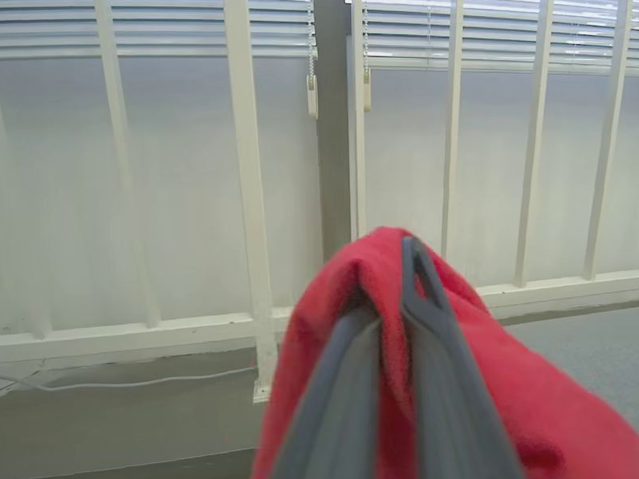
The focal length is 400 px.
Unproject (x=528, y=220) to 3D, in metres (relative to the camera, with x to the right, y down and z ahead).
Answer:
(0.472, -0.042, 0.826)

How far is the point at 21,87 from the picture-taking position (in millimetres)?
896

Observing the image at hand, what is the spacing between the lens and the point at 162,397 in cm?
84.3

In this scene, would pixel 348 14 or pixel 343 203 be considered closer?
pixel 348 14

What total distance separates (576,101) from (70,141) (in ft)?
3.853

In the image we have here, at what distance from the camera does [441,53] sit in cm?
76.3

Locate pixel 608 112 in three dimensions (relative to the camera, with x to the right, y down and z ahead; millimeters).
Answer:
(647, -284, 771)

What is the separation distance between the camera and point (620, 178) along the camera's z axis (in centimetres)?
88.0

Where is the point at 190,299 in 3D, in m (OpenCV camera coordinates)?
(-0.327, 0.154, 1.083)

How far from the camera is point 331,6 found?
770mm

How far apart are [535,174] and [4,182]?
1.004 meters

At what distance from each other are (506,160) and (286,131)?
546 mm

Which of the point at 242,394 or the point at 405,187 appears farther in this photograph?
the point at 405,187

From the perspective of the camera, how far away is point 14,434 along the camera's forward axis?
769mm

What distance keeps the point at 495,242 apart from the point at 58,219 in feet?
3.475

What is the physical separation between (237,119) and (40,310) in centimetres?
51.1

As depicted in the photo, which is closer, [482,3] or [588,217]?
[482,3]

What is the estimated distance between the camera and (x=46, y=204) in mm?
983

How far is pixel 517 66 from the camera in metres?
0.771

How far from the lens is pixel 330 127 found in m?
0.911

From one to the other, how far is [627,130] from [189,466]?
1193 mm
